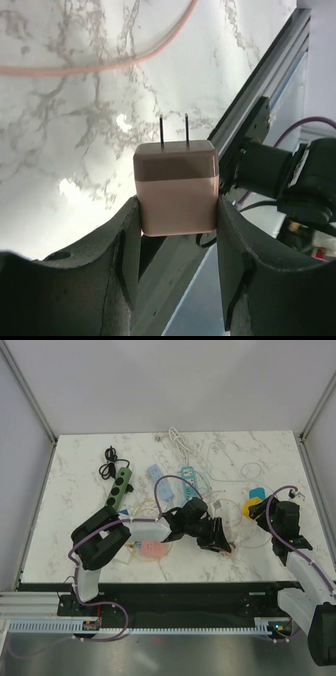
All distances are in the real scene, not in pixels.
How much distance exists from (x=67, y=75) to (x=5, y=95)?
32 mm

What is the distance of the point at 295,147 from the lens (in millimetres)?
663

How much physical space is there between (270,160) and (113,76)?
0.711 ft

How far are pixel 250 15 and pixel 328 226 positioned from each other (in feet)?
0.812

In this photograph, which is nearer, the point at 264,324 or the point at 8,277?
the point at 8,277

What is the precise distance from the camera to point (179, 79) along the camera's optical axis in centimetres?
22.1

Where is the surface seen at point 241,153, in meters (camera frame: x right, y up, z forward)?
(0.091, 0.019, 0.334)

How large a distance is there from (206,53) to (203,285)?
320 mm

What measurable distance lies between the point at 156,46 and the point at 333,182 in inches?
8.05

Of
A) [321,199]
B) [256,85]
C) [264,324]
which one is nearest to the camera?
[264,324]

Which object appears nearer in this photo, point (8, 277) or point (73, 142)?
point (8, 277)

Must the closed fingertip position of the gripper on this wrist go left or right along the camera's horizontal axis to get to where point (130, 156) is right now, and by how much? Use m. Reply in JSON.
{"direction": "left", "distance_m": 0.034}

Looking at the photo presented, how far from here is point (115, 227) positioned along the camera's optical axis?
0.101 meters

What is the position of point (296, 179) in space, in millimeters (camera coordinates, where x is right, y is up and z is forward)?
(136, -12, 283)

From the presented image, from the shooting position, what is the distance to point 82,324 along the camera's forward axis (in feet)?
0.217

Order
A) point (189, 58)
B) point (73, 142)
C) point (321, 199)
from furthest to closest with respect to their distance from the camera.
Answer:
point (321, 199)
point (189, 58)
point (73, 142)

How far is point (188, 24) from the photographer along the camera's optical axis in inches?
8.23

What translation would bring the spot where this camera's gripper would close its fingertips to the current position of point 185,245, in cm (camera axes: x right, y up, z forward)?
(1.3, -6.9, 16.2)

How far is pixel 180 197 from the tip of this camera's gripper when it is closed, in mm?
21

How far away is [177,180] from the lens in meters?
0.126

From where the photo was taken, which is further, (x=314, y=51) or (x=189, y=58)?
(x=314, y=51)

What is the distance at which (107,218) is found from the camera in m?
0.201

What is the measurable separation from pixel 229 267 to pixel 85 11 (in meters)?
0.141

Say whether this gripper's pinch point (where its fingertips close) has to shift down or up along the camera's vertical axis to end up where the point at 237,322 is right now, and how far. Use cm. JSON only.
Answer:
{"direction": "down", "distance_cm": 3.6}

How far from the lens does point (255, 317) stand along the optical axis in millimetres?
72

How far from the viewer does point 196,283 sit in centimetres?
37.5

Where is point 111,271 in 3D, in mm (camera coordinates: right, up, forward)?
(-17, -31, 84)
